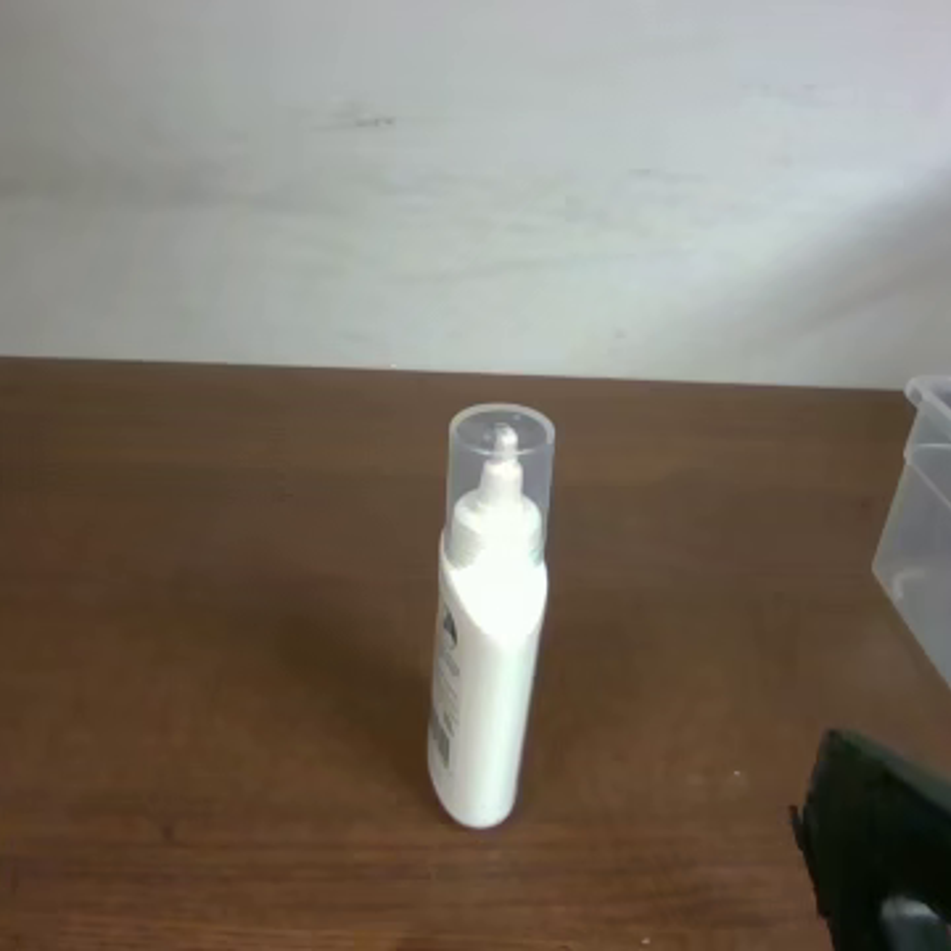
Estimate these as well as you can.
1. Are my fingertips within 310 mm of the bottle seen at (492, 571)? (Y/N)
Y
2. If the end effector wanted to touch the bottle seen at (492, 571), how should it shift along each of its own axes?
right by 27 mm / down by 60 mm / forward by 138 mm
